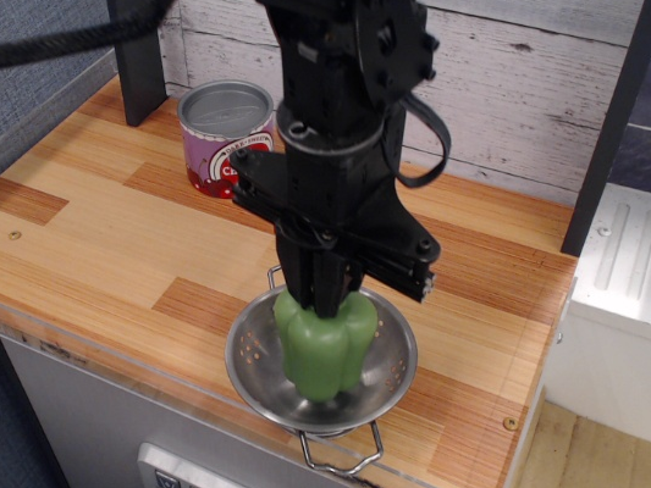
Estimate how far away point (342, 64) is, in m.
0.24
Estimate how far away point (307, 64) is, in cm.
24.8
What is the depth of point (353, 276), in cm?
31.9
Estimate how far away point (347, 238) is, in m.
0.31
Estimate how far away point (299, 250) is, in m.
0.33
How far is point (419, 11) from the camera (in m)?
0.25
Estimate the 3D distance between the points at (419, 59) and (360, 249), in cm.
8.7
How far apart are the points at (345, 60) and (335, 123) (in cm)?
2.5
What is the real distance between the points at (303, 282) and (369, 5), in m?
0.16
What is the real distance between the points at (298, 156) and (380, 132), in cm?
3.3
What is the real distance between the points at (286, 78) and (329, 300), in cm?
11.2
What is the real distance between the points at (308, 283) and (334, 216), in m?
0.06
